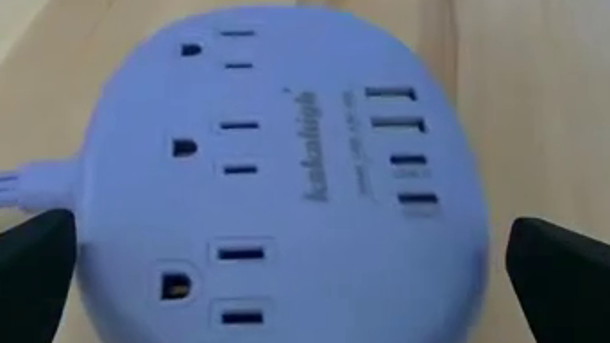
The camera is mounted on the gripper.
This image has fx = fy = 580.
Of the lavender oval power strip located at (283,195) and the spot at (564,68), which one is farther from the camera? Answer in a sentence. The spot at (564,68) is more distant.
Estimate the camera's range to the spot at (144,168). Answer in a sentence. That's 4.6 inches.
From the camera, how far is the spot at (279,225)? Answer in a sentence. The depth is 4.4 inches.
